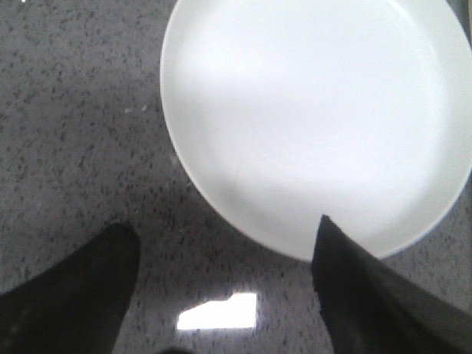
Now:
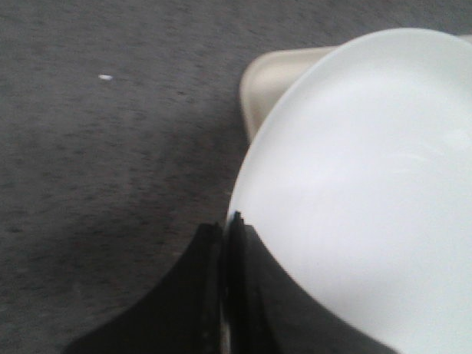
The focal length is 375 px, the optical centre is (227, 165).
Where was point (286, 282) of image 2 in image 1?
on the gripper
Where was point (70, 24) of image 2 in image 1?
out of view
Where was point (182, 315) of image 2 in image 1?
on the gripper
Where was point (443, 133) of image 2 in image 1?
out of view
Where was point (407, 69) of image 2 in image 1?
out of view
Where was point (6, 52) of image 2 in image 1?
out of view
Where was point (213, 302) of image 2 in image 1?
on the gripper
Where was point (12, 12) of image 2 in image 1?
out of view
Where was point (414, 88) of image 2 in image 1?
out of view
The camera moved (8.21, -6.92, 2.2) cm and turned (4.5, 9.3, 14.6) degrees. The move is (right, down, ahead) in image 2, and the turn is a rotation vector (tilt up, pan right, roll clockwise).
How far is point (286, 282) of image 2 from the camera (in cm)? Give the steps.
Match in image 1: it moves with the camera, so can't triangulate
Depth ≈ 8.3 cm
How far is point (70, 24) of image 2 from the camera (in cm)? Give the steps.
Match in image 1: out of view, so can't triangulate
Depth ≈ 24.9 cm
